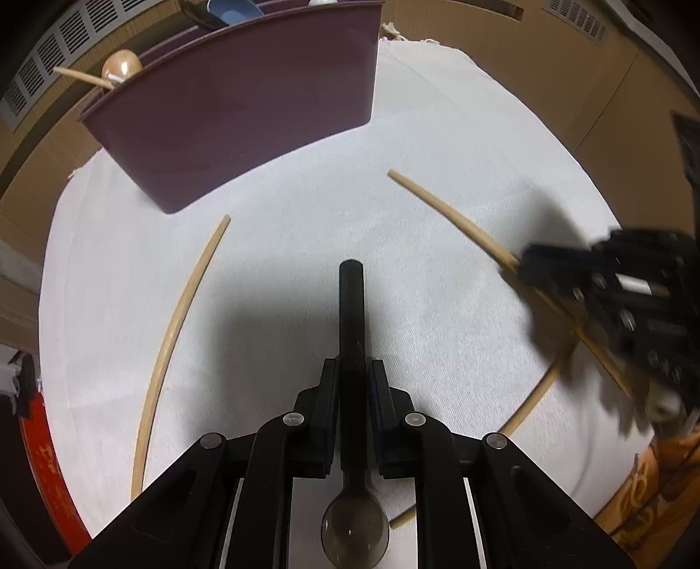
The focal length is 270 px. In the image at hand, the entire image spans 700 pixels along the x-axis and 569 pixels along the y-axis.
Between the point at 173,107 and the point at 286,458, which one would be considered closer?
the point at 286,458

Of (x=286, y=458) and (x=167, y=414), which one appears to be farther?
(x=167, y=414)

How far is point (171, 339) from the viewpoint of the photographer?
0.432ft

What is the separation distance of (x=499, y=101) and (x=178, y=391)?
1.231 feet

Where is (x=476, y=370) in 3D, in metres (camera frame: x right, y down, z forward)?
(0.067, 0.040, 0.128)

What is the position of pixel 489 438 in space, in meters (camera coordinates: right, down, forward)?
(0.041, 0.042, 0.064)

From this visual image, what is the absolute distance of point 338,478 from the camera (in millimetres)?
112

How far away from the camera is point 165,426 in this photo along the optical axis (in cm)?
11.6

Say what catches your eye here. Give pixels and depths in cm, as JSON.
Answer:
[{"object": "dark maroon plastic caddy", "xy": [246, 117], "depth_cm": 12.3}, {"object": "white woven tablecloth", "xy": [306, 210], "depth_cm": 15.5}, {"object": "dark translucent plastic spoon", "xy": [352, 316], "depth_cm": 13.1}]

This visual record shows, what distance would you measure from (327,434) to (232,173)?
0.166 meters

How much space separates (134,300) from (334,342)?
13.9cm

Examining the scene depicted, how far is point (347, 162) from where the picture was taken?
16.6 cm

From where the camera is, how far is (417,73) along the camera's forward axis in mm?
205

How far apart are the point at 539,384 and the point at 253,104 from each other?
0.232 meters

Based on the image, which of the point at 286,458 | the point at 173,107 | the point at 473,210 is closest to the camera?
the point at 286,458

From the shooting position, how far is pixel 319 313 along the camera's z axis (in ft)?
0.449

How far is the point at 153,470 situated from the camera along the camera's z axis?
10.7 centimetres

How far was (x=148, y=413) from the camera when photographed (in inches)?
4.63
